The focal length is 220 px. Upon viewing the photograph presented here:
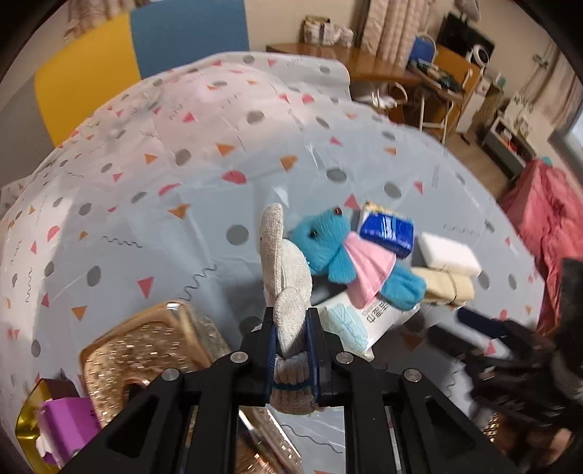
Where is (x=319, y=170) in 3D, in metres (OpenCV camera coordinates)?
(0.044, -0.126, 0.314)

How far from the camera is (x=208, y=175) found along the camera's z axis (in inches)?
11.92

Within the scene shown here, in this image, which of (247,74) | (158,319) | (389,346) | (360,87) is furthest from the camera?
(360,87)

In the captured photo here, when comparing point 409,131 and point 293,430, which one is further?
point 409,131

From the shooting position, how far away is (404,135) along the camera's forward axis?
395mm

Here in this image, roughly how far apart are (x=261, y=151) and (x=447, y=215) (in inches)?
12.61

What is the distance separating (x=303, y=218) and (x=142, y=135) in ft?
1.30

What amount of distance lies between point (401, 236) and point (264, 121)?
265 millimetres

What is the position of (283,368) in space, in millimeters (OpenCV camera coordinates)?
(-3, 52, 94)

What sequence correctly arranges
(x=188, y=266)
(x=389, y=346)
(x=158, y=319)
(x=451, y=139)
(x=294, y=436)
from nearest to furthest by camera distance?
(x=158, y=319) → (x=294, y=436) → (x=389, y=346) → (x=188, y=266) → (x=451, y=139)

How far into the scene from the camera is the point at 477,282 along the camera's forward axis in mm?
253

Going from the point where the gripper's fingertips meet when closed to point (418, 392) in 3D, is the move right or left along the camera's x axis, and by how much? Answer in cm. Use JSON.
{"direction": "right", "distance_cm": 4.1}

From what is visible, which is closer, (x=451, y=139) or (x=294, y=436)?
(x=294, y=436)

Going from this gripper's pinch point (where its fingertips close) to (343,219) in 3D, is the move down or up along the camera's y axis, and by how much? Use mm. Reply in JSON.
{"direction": "up", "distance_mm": 68}

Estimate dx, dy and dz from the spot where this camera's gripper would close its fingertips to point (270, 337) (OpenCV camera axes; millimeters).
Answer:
(-8, 0, -42)

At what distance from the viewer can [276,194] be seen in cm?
28.8

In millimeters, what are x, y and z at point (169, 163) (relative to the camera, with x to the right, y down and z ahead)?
(-207, -159, 324)

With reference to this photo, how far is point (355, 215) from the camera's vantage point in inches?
11.36

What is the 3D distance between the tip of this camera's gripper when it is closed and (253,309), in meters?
0.11

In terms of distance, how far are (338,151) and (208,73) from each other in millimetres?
377

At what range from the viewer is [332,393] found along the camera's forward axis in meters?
0.06

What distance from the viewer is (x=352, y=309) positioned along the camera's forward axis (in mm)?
189

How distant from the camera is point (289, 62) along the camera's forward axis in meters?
0.43

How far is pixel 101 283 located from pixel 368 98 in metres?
0.97

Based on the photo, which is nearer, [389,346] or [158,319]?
[158,319]

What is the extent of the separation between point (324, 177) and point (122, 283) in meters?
0.32

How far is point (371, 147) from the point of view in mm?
359
